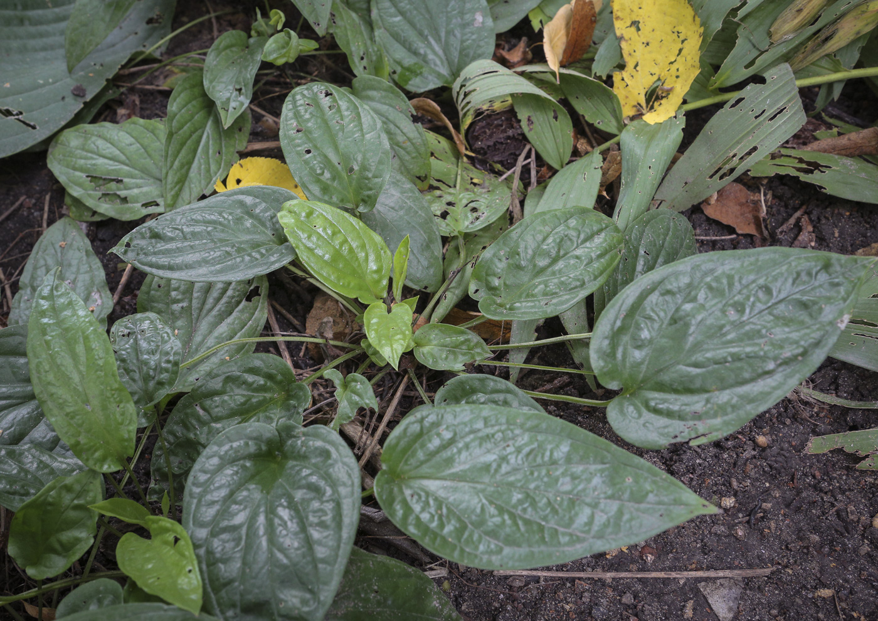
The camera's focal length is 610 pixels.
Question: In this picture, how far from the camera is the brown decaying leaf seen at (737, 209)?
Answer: 351 mm

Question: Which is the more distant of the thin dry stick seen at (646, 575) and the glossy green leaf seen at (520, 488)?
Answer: The thin dry stick

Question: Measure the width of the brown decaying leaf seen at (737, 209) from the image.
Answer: 23 mm

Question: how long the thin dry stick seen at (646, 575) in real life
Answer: 130 mm

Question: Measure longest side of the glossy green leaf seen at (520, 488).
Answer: 126 mm

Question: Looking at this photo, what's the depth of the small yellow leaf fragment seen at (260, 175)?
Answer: 353 mm

